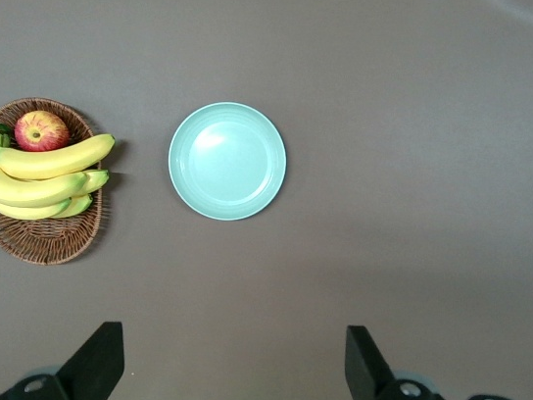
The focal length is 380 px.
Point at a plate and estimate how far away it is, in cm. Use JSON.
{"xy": [226, 152], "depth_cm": 66.3}
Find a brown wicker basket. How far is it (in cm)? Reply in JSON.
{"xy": [47, 240], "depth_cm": 67.3}
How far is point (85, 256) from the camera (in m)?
0.69
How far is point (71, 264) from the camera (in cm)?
68.9
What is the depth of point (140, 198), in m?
0.68
